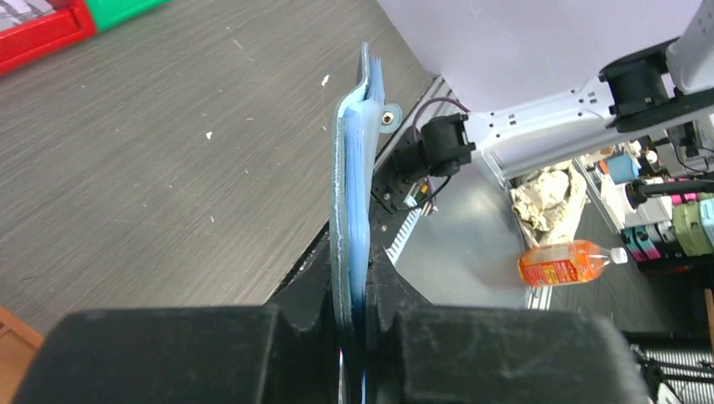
The image puts the point at (570,179) at a depth of 924 millimeters.
The z-distance from the camera to the point at (706,147) is 799 millimeters.
The z-distance from the camera to the point at (677,130) is 797 millimeters.
The 3D distance between the point at (85,258) and the point at (107,271) comes to 22 millimeters.
By my estimate, the point at (73,141) is 355 millimeters from the camera.
The point at (91,74) sits 381 millimeters from the camera.
Along the camera's viewing axis, the point at (85,258) is 338 millimeters out.
The z-distance from the camera to the point at (107,271) is 347 millimeters.
